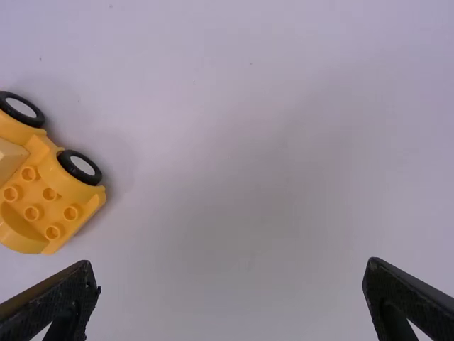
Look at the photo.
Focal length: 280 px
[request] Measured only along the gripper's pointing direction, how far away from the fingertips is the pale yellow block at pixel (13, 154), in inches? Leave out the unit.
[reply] 2.5
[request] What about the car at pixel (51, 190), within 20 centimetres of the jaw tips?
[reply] Yes.
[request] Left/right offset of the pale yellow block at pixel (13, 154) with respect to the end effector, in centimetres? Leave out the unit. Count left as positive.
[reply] 11.3
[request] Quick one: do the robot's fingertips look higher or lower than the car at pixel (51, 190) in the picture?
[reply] Lower.
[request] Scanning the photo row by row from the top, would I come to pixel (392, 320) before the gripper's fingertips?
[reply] No.
